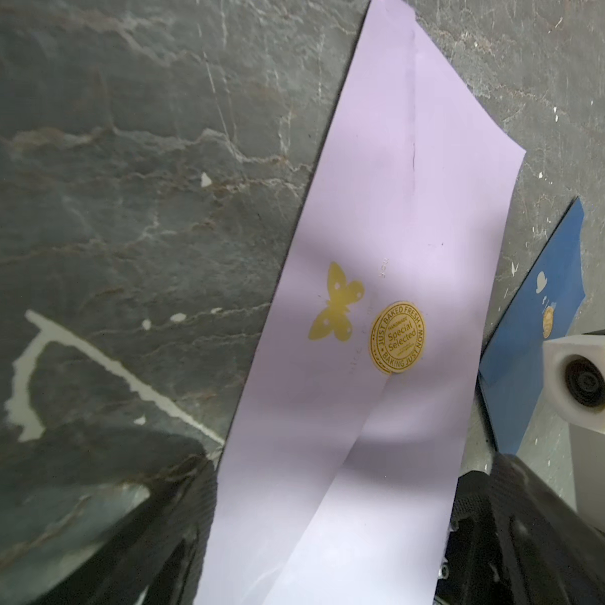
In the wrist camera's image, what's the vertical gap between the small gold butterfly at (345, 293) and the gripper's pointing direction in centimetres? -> 3 cm up
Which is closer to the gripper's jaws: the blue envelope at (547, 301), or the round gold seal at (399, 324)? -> the round gold seal
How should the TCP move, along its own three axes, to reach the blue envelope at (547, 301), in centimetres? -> 16 cm to the right, 5 cm down and 18 cm forward
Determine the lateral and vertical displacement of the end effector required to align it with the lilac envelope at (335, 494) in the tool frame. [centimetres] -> 1 cm to the left and 4 cm down
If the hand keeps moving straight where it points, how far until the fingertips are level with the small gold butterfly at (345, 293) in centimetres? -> 5 cm
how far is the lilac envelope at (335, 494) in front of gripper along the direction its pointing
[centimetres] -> 2 cm
